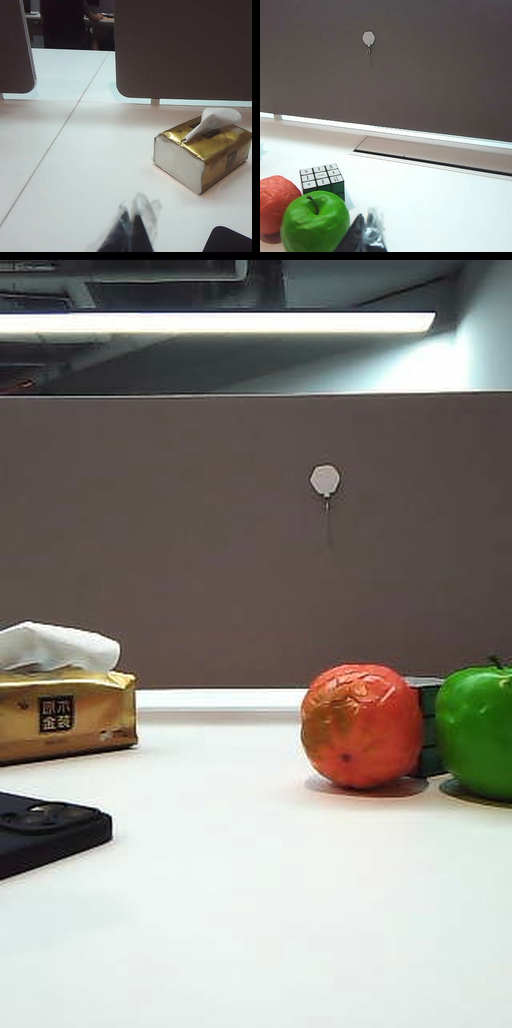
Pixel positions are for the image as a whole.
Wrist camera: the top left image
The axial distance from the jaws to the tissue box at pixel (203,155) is 8in.
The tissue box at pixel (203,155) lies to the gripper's right.
